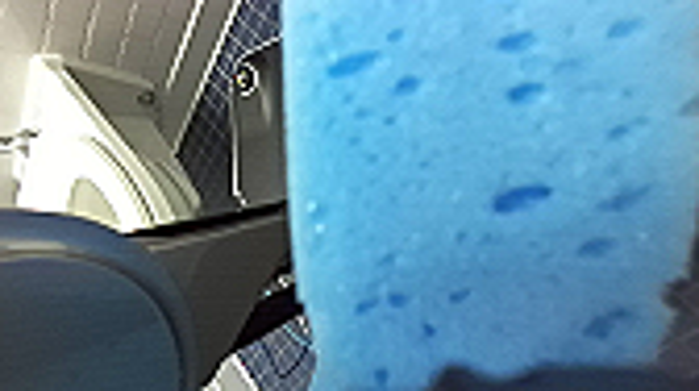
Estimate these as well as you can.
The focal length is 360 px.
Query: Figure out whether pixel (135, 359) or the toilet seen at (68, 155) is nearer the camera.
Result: Pixel (135, 359) is nearer the lens.
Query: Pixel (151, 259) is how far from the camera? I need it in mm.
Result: Roughly 149 millimeters.
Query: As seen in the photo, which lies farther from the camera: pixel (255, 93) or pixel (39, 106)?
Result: Looks like pixel (39, 106).
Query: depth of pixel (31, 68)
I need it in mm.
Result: Close to 795 millimeters.
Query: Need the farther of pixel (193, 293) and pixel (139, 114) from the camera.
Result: Looks like pixel (139, 114).
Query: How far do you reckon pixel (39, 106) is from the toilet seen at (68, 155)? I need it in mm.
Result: They're about 160 millimeters apart.
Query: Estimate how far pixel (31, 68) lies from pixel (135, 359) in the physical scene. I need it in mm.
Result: They're about 956 millimeters apart.
